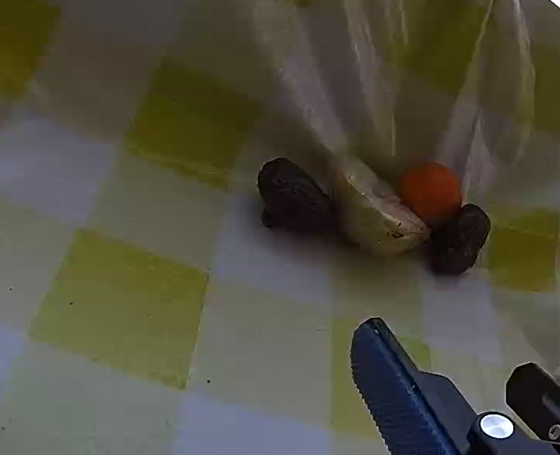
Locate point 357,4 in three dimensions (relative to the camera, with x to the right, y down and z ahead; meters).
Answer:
(0.045, -0.114, 0.231)

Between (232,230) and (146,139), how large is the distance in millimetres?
64

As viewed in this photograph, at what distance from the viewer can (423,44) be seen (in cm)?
25.3

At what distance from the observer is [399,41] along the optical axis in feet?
0.818

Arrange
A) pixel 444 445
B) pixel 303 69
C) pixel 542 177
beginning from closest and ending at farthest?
pixel 444 445 < pixel 303 69 < pixel 542 177

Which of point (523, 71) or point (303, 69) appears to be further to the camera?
point (523, 71)

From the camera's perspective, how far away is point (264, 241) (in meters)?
0.225

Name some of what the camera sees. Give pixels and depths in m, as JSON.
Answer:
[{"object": "pale fruit", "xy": [379, 213], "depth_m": 0.217}, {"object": "yellow-and-white checked tablecloth", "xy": [118, 305], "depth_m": 0.167}]

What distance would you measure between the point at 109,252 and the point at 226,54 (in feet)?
0.369

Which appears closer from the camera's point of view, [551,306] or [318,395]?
[318,395]

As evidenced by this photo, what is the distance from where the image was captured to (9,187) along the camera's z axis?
0.586 ft

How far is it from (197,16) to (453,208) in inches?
6.67

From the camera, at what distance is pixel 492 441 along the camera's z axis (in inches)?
2.86

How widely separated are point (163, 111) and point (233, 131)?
38mm

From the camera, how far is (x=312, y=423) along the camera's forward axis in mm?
168

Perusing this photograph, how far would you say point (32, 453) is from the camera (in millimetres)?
116

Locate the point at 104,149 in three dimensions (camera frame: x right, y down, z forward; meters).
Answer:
(-0.084, -0.038, 0.218)

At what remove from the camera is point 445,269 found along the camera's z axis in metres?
0.265
